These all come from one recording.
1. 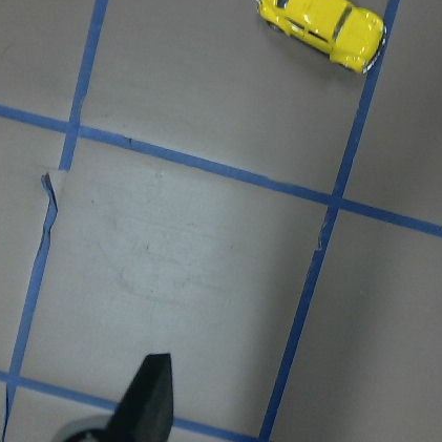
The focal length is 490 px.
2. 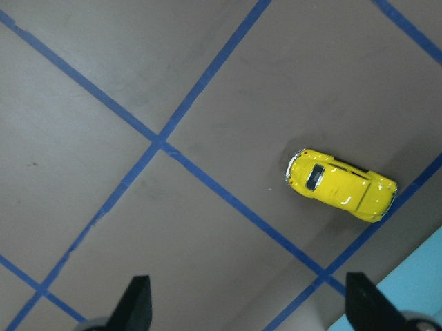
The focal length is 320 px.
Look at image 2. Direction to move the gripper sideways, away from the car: left.
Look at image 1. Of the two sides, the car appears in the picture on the right.
